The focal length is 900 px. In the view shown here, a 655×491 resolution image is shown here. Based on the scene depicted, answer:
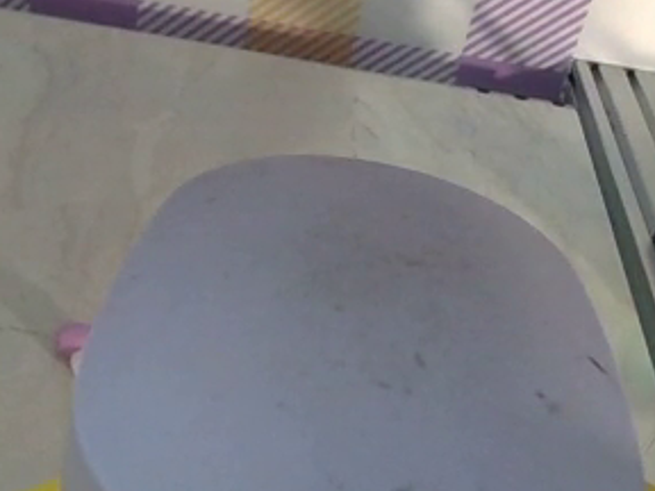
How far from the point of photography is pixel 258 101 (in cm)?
58.6

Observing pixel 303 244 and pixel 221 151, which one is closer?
pixel 303 244

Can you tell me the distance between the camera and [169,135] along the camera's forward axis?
543mm

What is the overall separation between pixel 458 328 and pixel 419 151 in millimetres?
510

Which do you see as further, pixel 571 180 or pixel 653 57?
pixel 653 57

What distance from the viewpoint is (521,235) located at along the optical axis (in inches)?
3.25

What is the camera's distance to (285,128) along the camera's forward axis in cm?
56.7

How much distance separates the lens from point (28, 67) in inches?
22.64

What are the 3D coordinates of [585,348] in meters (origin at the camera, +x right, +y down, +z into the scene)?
(0.020, 0.008, 0.071)

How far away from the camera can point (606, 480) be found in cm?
6.1

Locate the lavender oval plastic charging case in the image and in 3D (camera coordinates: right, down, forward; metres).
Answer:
(349, 421), at (0.001, 0.012, 0.061)

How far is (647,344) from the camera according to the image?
0.468 m

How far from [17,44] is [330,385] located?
1.937ft

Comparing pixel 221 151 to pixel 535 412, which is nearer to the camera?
pixel 535 412

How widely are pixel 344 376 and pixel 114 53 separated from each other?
578 millimetres

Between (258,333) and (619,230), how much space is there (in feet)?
1.677

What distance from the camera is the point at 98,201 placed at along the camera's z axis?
48.5cm

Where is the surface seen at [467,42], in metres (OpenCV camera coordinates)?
(0.112, -0.164, 0.706)
